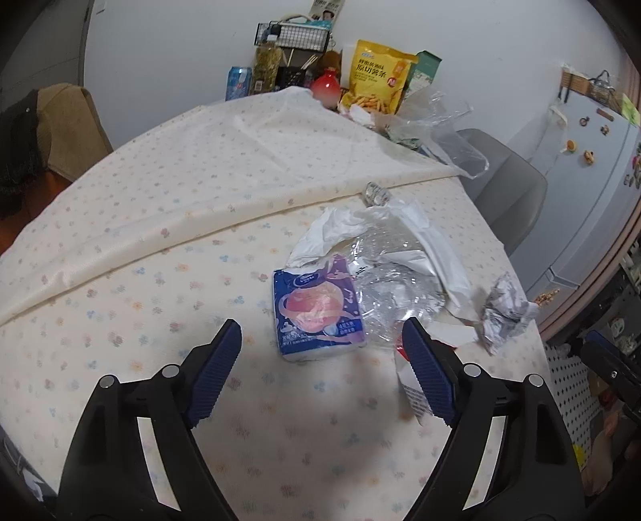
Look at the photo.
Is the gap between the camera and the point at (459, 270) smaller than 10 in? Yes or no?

Yes.

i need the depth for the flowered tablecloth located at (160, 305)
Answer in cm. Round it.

Looks like 15 cm.

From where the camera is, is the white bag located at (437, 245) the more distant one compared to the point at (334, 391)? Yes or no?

Yes.

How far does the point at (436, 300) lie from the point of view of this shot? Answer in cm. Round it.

It's roughly 16 cm from the lens.

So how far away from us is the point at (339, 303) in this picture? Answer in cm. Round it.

It's 15 cm away.

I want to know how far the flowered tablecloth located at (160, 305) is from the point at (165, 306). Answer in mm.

They're about 4 mm apart.

